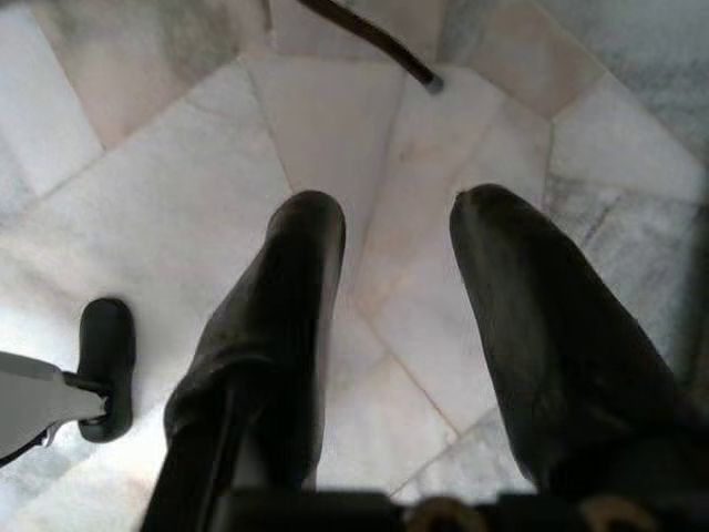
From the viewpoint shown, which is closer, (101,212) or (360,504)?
(360,504)

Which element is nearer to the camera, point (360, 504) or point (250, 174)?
point (360, 504)

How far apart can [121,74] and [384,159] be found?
38.6 centimetres

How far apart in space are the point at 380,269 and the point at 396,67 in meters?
0.297

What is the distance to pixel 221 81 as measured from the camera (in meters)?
0.639

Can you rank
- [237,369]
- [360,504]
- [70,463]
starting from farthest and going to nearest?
[70,463], [237,369], [360,504]

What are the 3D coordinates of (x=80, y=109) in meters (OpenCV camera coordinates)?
(-0.377, -0.205, 0.620)

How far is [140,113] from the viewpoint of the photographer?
2.057 feet

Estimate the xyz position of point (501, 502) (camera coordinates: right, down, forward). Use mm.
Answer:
(19, 31, 58)

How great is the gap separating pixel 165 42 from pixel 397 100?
337mm

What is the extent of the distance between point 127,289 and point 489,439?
0.561m

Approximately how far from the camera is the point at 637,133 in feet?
2.281

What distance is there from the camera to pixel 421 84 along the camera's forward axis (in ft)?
2.178

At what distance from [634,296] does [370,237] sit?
415 mm

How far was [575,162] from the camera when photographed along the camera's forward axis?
0.684 m

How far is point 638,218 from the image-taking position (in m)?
0.691

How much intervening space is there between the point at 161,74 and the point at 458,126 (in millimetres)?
429

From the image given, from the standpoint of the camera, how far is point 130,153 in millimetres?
623

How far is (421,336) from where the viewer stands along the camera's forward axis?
66.0cm

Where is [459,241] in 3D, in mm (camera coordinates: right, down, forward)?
(23, -4, 98)

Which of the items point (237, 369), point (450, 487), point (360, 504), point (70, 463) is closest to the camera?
point (360, 504)

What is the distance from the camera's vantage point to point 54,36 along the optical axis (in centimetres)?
62.3

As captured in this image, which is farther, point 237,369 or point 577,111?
point 577,111
